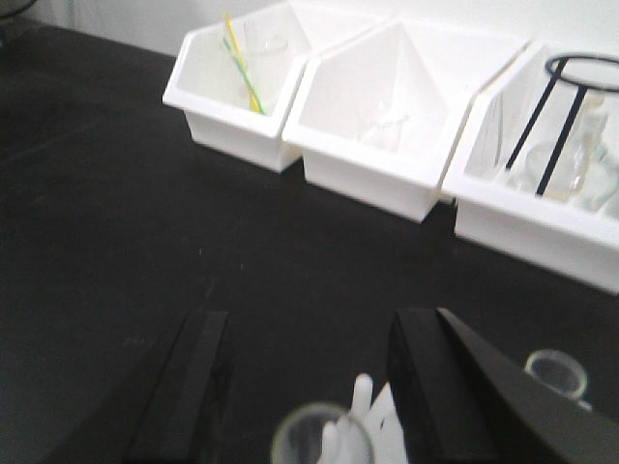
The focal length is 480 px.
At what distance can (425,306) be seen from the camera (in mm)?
355

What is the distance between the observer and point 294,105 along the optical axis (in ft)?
1.483

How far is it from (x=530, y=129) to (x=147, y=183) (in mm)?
384

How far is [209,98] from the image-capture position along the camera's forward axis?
1.801ft

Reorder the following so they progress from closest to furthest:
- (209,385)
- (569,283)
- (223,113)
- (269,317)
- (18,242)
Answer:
1. (209,385)
2. (269,317)
3. (569,283)
4. (18,242)
5. (223,113)

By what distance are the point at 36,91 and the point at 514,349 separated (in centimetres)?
70.6

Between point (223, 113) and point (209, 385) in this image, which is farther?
point (223, 113)

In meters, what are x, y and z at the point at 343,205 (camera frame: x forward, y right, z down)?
(0.461, 0.034, -0.011)

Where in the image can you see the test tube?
[321, 440]

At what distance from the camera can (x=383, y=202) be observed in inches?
17.67

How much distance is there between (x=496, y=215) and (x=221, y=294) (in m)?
0.225

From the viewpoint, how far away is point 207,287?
0.369 meters

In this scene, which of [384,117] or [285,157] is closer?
[285,157]

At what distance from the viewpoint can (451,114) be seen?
0.389m

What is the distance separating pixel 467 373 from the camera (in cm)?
8.6

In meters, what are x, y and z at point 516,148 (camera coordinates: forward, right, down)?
(0.483, 0.208, -0.069)

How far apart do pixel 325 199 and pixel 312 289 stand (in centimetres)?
12.5

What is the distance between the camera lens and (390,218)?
444mm
